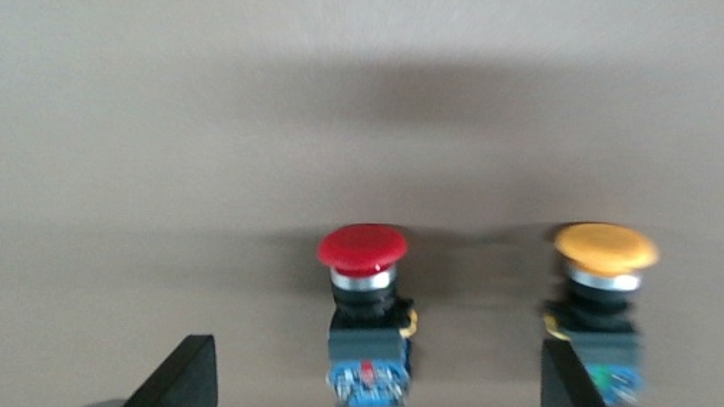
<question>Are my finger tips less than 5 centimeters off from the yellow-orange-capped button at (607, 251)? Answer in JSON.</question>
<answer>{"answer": false}</answer>
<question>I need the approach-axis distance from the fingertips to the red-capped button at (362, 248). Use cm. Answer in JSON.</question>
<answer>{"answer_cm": 8.2}</answer>
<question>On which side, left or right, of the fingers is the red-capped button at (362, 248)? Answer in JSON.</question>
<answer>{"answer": "left"}</answer>
